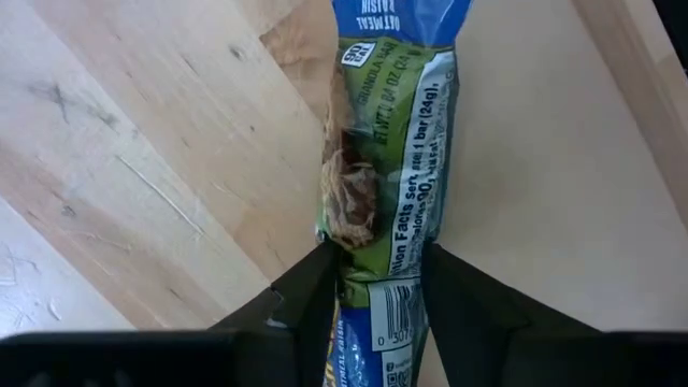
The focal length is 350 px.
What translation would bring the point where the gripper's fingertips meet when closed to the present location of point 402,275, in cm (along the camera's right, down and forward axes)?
(0.4, 0.1, -1.9)

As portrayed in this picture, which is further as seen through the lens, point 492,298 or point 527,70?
point 527,70

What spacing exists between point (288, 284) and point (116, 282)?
70 mm

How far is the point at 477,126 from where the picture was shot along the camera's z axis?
0.106 meters

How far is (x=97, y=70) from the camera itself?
96 millimetres

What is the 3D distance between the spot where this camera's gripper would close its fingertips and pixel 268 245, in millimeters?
35

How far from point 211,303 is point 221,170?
0.044 m

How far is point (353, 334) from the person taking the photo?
0.092 metres

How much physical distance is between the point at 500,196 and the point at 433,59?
54mm

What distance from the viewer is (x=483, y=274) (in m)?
0.081

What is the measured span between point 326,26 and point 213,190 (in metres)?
0.058

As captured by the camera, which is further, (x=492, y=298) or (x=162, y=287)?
(x=162, y=287)

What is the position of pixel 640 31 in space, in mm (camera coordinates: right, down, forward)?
(88, -49, 103)

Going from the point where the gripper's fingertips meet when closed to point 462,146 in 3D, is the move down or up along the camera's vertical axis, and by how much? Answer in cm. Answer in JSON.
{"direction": "up", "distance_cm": 3.5}

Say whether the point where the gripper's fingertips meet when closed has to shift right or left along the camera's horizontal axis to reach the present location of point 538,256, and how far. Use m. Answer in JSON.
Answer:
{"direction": "right", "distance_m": 0.055}

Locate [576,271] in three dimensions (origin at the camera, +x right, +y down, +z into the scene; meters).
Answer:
(0.079, 0.026, 0.119)

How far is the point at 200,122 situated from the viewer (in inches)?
3.95

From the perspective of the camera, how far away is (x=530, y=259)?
11.8cm

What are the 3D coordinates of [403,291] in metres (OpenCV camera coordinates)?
(0.015, 0.025, 0.091)

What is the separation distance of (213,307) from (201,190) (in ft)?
0.128

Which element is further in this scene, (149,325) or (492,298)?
(149,325)

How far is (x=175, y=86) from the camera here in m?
0.098

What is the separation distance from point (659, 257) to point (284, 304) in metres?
0.132

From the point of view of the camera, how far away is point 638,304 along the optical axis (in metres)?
0.123

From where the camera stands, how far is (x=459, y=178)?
11.0 centimetres
